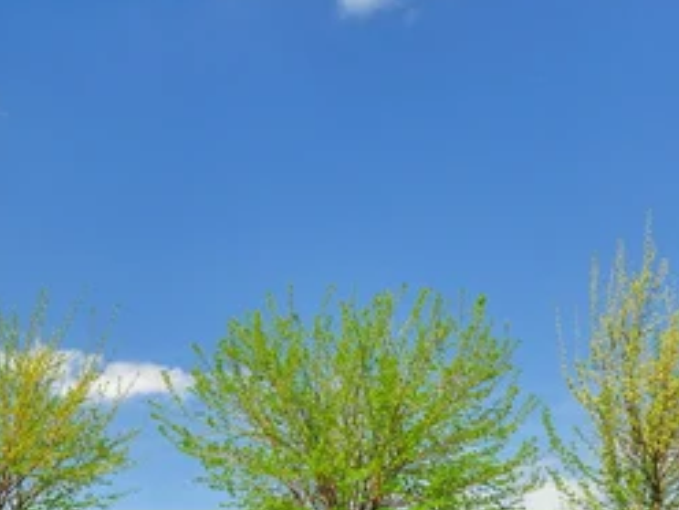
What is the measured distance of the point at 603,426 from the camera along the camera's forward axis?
1919 cm

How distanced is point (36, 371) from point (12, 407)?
0.81 metres

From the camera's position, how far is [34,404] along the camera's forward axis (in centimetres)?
2115

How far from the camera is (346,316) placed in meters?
22.3

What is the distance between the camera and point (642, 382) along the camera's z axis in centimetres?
1917

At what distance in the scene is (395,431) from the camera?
21.5 metres

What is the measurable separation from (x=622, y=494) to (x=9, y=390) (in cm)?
1068

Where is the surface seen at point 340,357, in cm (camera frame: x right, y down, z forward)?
(1, 190, 2186)

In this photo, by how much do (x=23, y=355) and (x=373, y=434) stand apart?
6653 millimetres

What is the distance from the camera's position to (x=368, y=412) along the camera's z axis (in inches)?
853

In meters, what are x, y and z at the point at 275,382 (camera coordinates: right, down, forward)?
(-1.19, 2.38, 21.96)

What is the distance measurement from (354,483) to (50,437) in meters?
5.58

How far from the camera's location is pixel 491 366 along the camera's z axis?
22.7 metres

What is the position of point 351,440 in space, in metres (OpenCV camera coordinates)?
(0.21, 3.35, 21.49)

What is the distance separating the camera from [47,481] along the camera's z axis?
2098 cm

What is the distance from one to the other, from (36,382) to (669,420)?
35.5 feet

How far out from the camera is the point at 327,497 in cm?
2157

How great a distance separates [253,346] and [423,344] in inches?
124
